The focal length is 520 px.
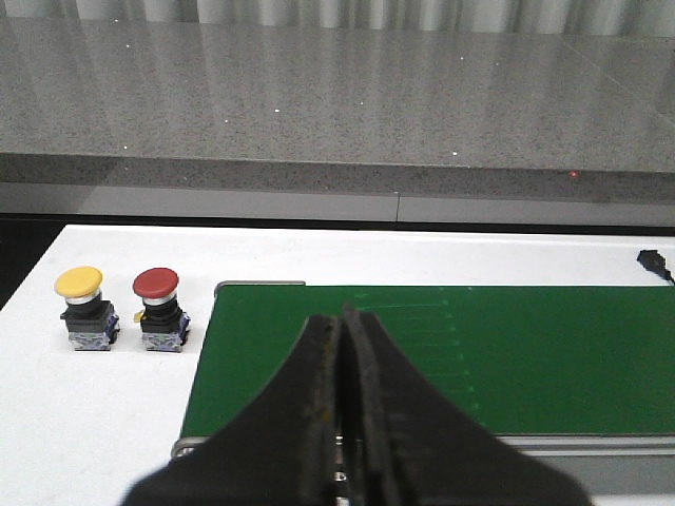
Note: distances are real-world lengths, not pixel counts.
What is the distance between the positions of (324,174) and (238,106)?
0.211 meters

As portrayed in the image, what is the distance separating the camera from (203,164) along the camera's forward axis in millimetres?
607

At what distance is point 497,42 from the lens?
1.057 metres

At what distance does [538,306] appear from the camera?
45.0cm

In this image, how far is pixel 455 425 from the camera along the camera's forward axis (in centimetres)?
7.2

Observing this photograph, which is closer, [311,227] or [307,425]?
[307,425]

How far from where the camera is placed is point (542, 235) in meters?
0.655

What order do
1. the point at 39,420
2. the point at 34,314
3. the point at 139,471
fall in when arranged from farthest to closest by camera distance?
the point at 34,314
the point at 39,420
the point at 139,471

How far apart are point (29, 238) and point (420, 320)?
1.759 ft

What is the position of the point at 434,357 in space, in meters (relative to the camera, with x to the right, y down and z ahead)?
(0.074, 0.099, 0.399)

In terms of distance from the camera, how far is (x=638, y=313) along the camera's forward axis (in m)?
0.442

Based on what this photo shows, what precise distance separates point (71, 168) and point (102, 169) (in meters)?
0.038

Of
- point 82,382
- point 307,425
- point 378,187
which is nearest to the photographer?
point 307,425

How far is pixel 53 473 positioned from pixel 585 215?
2.002ft

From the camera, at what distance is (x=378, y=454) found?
7.0 centimetres

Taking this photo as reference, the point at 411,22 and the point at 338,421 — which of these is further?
the point at 411,22

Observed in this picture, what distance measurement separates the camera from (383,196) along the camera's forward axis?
0.631 metres

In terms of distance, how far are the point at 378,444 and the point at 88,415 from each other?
1.420 ft

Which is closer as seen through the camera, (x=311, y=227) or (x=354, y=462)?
(x=354, y=462)

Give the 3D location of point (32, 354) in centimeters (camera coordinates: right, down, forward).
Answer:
(-28.2, 11.5, 48.0)

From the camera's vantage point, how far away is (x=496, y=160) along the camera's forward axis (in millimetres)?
610

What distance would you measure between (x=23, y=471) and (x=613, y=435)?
422 millimetres

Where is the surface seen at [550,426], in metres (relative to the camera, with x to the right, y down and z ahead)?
(0.143, 0.133, 0.352)
